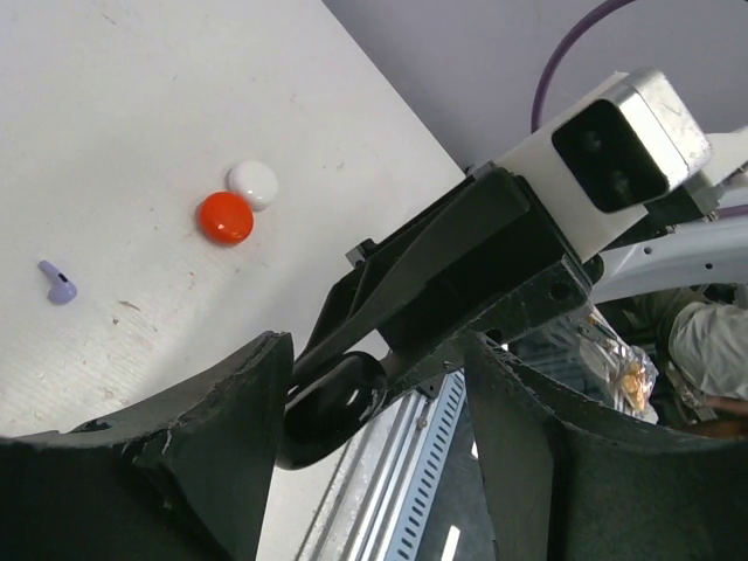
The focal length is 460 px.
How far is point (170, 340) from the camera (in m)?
0.365
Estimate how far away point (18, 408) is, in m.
0.292
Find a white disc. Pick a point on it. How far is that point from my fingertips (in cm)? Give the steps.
Where the fingertips would meet: pixel (374, 340), depth ≈ 14.9 cm
White disc: pixel (253, 180), depth ≈ 43.7 cm
Ahead = object depth − fingertip depth = 43.7 − 14.9 = 28.8 cm
Right of the fingertips ≈ -11.6 cm
Down from the fingertips ≈ -11.8 cm
Total distance = √(ahead² + right² + down²) = √(28.8² + (-11.6)² + (-11.8)²) = 33.2 cm
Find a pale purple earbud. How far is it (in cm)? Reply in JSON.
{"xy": [63, 291], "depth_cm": 31.8}
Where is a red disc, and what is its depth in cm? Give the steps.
Pixel: (224, 215)
Edges: (198, 217), (253, 217)
Size in pixels = 253 − 198 = 55 px
Actual size ≈ 4.8 cm
Depth = focal length × actual size / size in pixels = 460 × 4.8 / 55 = 40.1 cm
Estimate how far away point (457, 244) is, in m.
0.184
